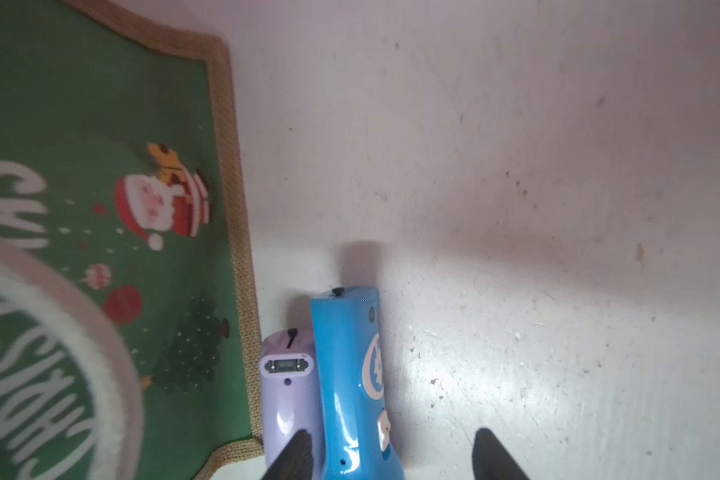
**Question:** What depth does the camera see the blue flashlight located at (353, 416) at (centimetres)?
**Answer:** The blue flashlight located at (353, 416) sits 15.3 cm from the camera.

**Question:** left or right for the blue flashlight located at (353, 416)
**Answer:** Horizontally, the blue flashlight located at (353, 416) is offset from the gripper to the left.

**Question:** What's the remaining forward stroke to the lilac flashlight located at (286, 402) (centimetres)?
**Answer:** The fingertips would draw level with the lilac flashlight located at (286, 402) after a forward move of 5.7 cm.

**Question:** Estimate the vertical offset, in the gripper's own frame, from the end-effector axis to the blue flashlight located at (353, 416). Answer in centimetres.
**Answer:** The up/down offset of the blue flashlight located at (353, 416) from the tool axis, in the gripper's frame, is 4.0 cm down.

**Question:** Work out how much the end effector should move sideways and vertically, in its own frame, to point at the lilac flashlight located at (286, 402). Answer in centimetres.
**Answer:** In gripper coordinates, pointing the fingers straight at the lilac flashlight located at (286, 402) calls for a shift of 5.9 cm to the left and 4.6 cm down.

